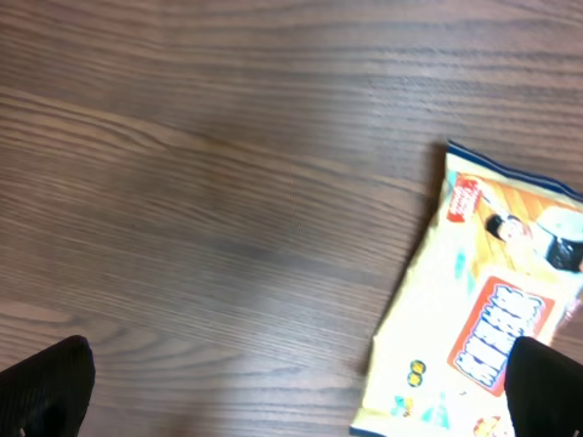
| closer to viewer the surface at x=454, y=166 vs the surface at x=265, y=238 | The surface at x=454, y=166 |
| the surface at x=39, y=30 ↔ the surface at x=541, y=181 distance | 0.340 m |
| true distance the surface at x=173, y=268 to the surface at x=284, y=38 | 0.181 m |
| distance camera to the surface at x=284, y=38 | 0.254 m |
